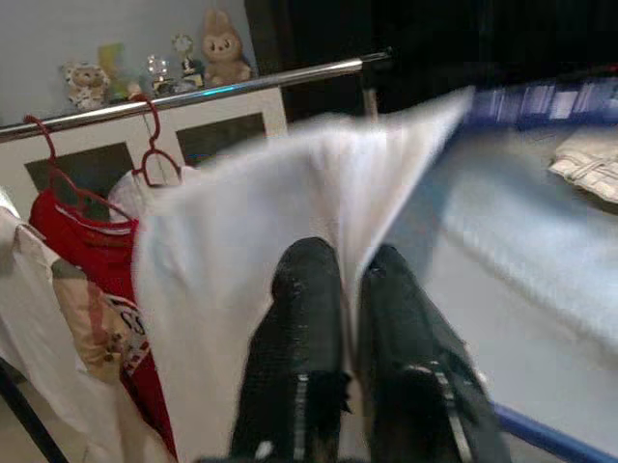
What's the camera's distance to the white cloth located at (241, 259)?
12.3 cm

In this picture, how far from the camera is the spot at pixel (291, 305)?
6.8 cm

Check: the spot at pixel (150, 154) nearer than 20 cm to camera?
No

